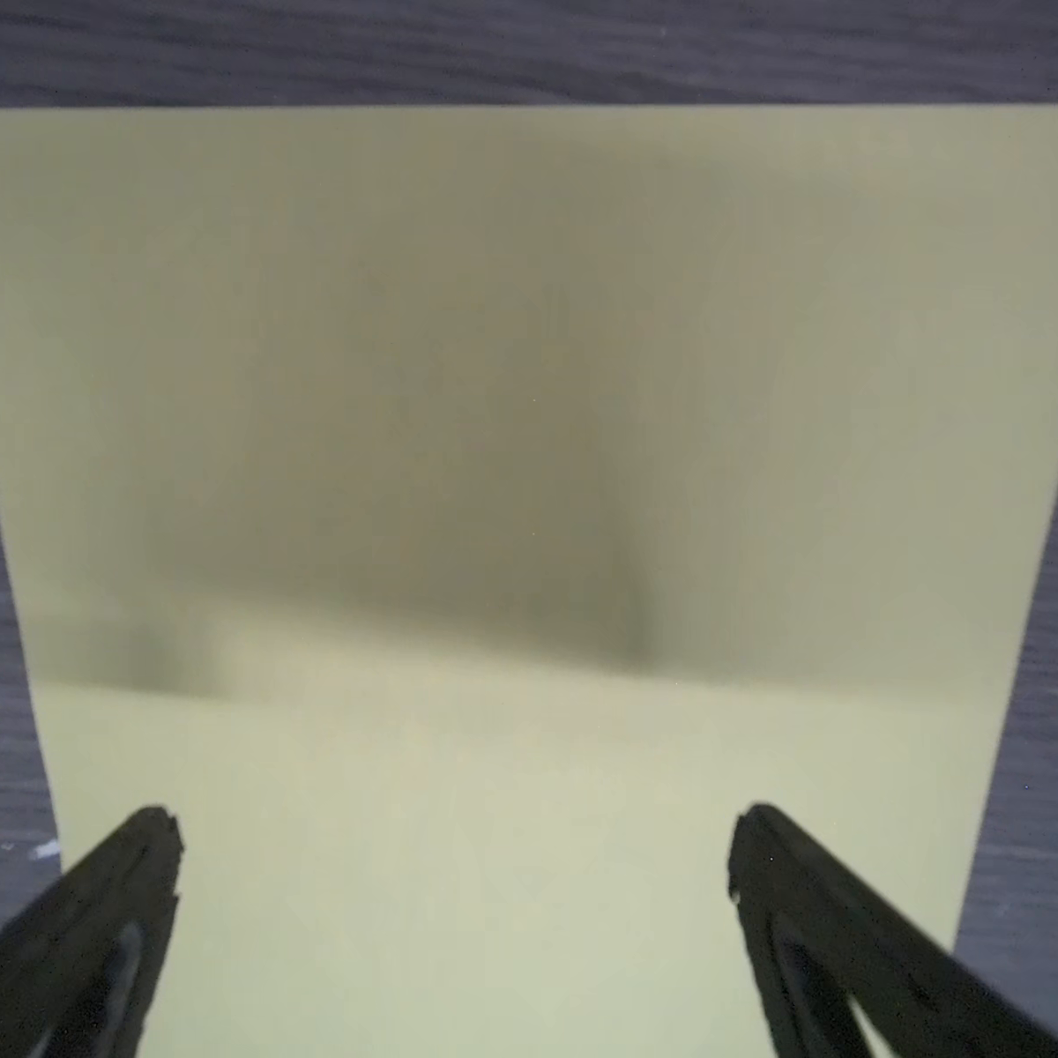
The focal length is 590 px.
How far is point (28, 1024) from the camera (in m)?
0.06
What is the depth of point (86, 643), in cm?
11.5
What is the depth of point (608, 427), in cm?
10.7
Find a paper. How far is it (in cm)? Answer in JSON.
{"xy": [496, 413], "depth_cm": 10.6}
